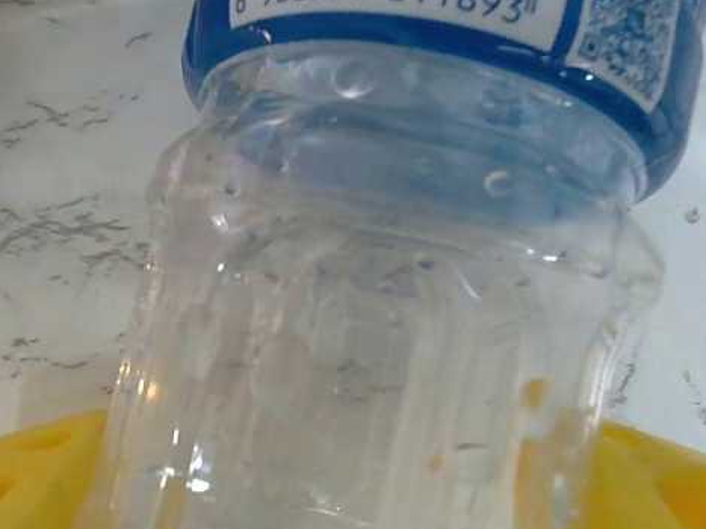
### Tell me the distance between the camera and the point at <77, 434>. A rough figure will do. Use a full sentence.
From the viewpoint of this photo, the point at <77, 434> is 8 cm away.

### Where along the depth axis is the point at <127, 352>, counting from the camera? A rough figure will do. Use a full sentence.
The distance from the camera to the point at <127, 352> is 9 cm.

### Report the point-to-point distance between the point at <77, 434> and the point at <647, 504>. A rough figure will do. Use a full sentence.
Measured point to point, the point at <77, 434> and the point at <647, 504> are 7 cm apart.

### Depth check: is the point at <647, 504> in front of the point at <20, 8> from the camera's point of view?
yes

